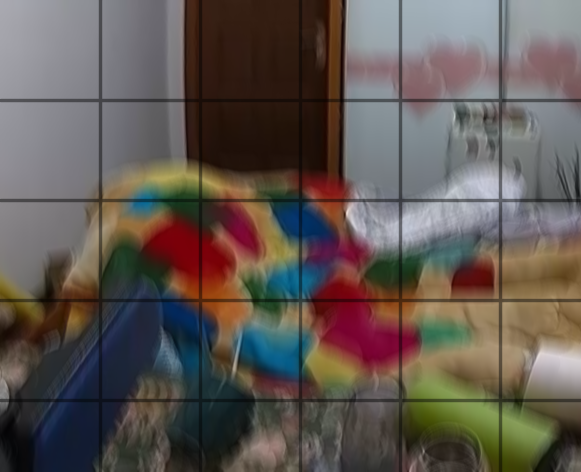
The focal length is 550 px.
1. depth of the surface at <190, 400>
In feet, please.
1.8 feet
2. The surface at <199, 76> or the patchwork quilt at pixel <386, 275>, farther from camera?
the surface at <199, 76>
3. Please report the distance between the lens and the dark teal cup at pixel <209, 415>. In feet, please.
1.7 feet
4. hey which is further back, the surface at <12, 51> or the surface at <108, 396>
the surface at <12, 51>
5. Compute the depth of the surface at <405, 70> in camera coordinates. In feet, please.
7.4 feet
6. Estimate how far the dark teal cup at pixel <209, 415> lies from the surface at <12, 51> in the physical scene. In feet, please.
5.2 feet
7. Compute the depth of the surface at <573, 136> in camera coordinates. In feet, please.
7.2 feet
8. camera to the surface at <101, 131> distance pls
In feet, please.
7.6 feet
